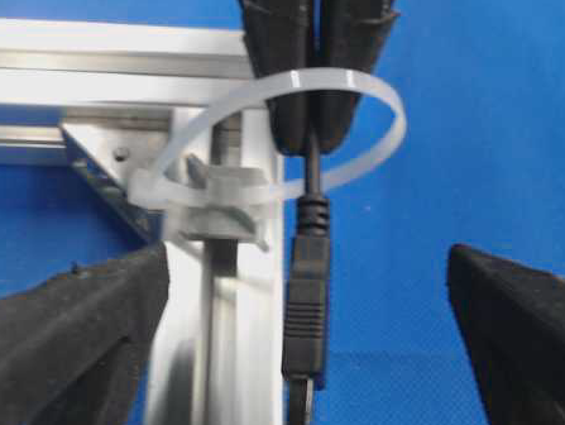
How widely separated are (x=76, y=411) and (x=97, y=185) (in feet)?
0.340

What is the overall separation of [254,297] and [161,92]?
0.063 m

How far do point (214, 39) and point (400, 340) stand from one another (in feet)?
0.313

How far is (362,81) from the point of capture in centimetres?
15.6

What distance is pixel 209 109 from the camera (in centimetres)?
16.1

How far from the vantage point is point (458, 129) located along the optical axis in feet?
0.816

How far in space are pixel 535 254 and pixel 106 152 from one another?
0.397 ft

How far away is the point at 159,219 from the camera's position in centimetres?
19.6

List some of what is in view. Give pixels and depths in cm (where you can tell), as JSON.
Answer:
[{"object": "frame bar", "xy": [236, 367], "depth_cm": 17.4}, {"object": "wire", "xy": [316, 177]}]

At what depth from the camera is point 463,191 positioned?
0.236 metres

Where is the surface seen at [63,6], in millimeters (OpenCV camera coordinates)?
(-71, -67, 265)

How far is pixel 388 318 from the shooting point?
21.2 cm

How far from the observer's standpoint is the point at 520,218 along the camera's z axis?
23.3 cm

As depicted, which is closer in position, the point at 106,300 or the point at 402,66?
the point at 106,300

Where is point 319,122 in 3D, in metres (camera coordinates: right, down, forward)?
(0.007, -0.018, 0.163)

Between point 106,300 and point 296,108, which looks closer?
point 106,300

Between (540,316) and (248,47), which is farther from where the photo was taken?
(248,47)

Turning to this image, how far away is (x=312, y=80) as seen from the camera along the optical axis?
6.03 inches
